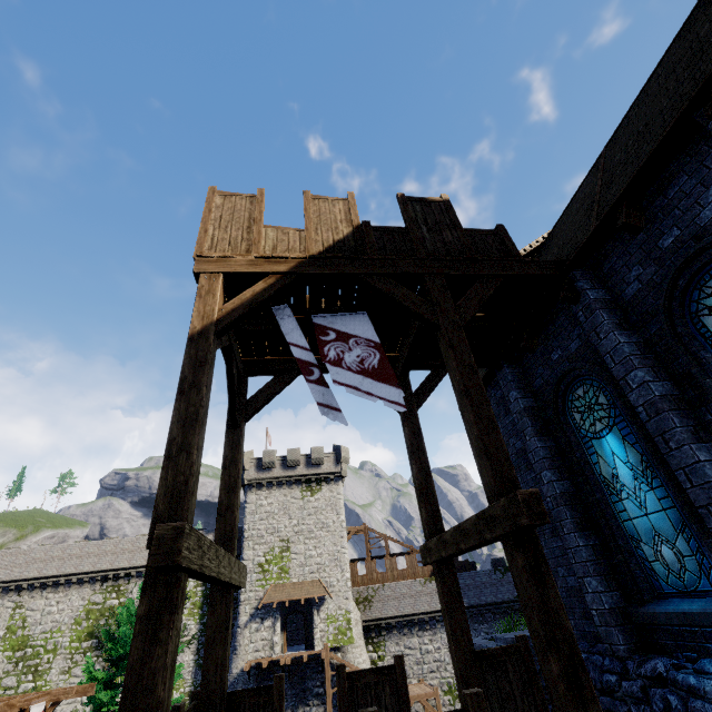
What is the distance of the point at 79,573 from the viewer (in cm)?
3269

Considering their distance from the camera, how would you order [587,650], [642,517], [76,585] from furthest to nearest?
[76,585], [587,650], [642,517]

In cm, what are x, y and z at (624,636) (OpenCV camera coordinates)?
(449, 470, 595)

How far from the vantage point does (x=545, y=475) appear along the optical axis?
24.9 ft

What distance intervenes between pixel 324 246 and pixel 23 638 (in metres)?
44.6

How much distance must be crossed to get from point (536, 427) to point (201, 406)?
7112 mm

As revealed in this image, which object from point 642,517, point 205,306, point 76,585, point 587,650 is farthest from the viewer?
point 76,585

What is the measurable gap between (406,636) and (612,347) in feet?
119

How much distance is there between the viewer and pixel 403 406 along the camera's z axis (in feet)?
16.6

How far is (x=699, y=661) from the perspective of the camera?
16.3ft

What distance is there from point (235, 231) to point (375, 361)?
355 centimetres

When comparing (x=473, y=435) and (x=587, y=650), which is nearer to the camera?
(x=473, y=435)

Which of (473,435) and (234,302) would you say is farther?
(234,302)

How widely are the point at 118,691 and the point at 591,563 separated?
19.0 meters

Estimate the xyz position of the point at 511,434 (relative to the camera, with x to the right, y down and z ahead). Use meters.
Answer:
(4.16, 2.10, 9.54)

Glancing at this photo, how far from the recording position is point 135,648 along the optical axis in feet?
10.2

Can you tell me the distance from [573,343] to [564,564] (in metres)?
4.80

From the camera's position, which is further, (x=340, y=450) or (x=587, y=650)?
(x=340, y=450)

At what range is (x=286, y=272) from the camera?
599cm

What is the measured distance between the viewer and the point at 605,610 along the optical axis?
6164 mm

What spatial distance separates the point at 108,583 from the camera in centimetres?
3278

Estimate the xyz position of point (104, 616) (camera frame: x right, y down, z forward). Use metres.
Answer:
(-22.31, 23.10, 31.52)

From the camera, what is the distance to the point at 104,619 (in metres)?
31.4
